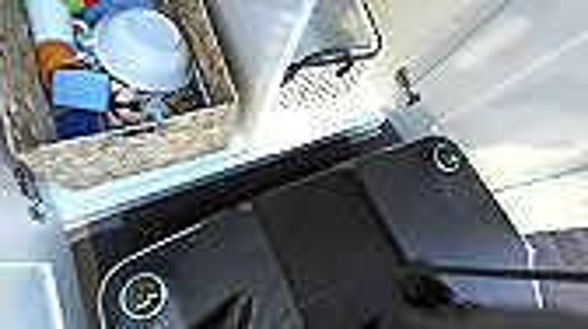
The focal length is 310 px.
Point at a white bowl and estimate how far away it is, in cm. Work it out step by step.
Position in the image: (145, 47)
Endpoints: (96, 50), (187, 50)
Apparent size = 187 - 96 = 91 px
Real size: about 15.9 cm
Distance = focal length * real size / apparent size = 310 * 15.9 / 91 = 54.2 cm
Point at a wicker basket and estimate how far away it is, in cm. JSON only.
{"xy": [124, 141], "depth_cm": 47.0}
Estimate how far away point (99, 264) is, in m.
0.636
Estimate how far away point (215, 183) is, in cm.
74.5
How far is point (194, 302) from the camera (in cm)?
41.0
